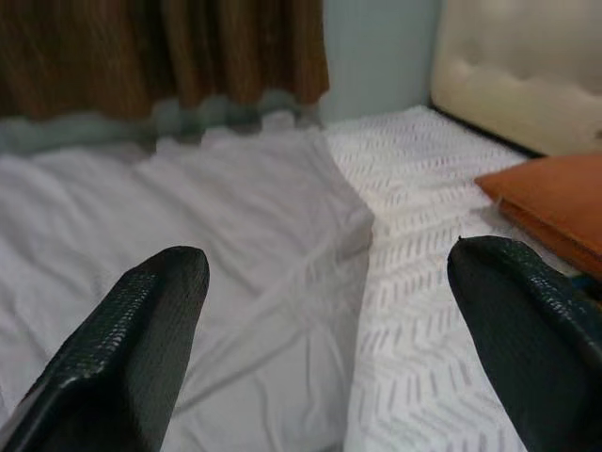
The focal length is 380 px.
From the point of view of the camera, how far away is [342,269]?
48.7 cm

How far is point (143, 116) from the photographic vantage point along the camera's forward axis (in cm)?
80.0

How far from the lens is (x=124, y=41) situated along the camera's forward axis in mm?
713

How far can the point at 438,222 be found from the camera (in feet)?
2.114

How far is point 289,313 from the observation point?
42.0cm

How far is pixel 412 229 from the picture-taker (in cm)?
63.5

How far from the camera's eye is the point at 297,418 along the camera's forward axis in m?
0.324

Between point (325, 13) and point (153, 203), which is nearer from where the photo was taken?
point (153, 203)

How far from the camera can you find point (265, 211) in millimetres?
669

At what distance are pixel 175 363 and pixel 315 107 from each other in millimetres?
1018

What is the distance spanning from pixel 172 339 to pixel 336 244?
0.442 m

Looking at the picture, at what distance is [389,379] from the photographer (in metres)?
0.406

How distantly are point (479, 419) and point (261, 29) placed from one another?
82.7 cm

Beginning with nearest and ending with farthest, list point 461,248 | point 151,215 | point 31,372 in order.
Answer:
point 461,248 < point 31,372 < point 151,215

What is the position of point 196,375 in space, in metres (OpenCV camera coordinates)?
(-0.105, 0.145, 0.367)

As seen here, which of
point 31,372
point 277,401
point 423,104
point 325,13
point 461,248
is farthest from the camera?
point 423,104

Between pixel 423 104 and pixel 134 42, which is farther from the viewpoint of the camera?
pixel 423 104

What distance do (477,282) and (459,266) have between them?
0.036ft

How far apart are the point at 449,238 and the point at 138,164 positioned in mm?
660

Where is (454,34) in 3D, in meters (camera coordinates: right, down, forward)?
(0.371, -0.473, 0.928)

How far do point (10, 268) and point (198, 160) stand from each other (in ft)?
1.332

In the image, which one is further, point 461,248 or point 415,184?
point 415,184

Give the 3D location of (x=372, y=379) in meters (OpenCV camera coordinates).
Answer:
(0.072, 0.165, 0.407)
